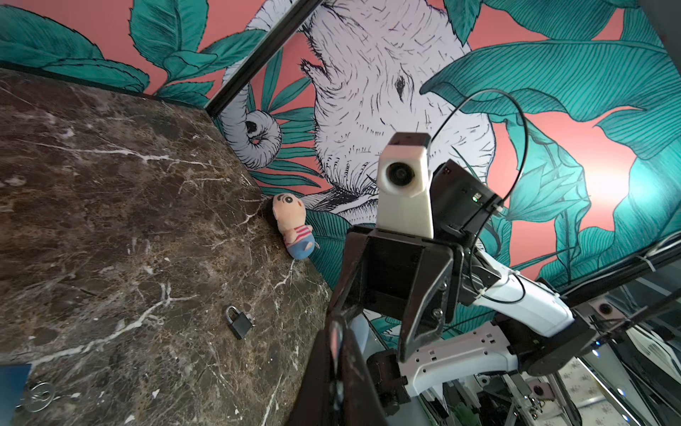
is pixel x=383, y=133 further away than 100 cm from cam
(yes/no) No.
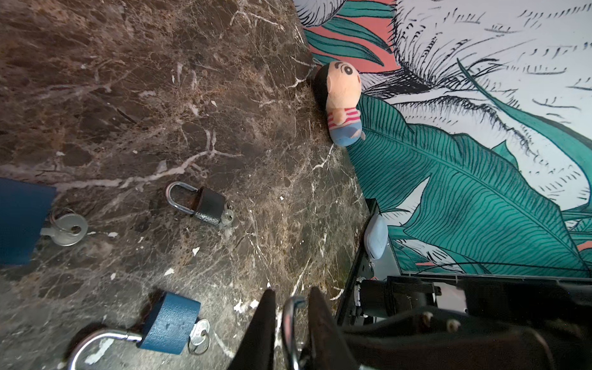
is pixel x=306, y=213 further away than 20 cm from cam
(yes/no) Yes.
